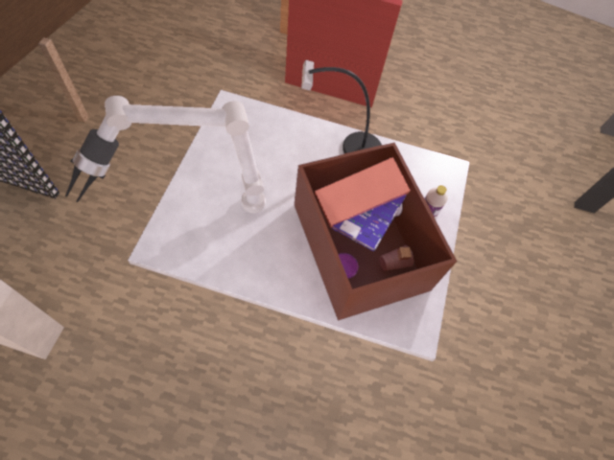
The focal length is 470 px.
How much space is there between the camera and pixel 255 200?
144.5 centimetres

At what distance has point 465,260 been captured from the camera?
2456mm

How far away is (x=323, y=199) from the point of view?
129.1 cm

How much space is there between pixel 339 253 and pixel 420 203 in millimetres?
293

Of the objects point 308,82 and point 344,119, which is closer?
point 308,82

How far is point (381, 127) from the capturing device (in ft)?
9.285

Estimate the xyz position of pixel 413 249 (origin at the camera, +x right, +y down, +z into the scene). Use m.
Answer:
(0.323, 0.059, 1.421)

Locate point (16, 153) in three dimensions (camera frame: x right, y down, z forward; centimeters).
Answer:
(-129.9, -34.1, 210.6)

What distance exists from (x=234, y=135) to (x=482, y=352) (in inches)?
66.68

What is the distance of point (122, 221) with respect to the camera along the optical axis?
2406mm

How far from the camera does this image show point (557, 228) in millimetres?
2592

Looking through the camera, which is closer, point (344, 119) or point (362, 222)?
point (362, 222)

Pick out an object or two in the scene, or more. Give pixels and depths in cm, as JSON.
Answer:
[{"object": "bottle", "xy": [436, 199], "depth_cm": 143.6}, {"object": "box", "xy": [362, 192], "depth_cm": 129.6}, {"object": "cup", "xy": [394, 262], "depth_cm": 137.8}]

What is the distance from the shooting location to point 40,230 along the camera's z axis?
2.349m

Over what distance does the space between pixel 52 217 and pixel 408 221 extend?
1872 millimetres

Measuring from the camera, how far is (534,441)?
2064 millimetres

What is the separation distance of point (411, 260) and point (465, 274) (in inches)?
45.65

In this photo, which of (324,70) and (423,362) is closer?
(324,70)
